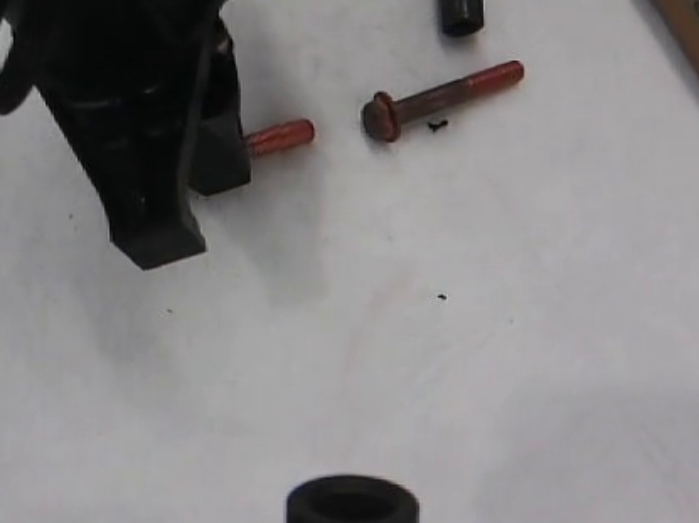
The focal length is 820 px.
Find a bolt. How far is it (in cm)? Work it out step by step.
Pixel: (384, 113)
Edges: (365, 127), (501, 64)
Size in pixels = √((501 − 365)² + (127 − 64)²) = 150 px
True size ≈ 6.8 cm
Distance from the camera = focal length × true size ÷ size in pixels = 820 × 6.8 ÷ 150 = 37.2 cm
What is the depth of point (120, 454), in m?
0.330
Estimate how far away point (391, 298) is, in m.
0.355
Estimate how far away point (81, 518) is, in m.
0.327
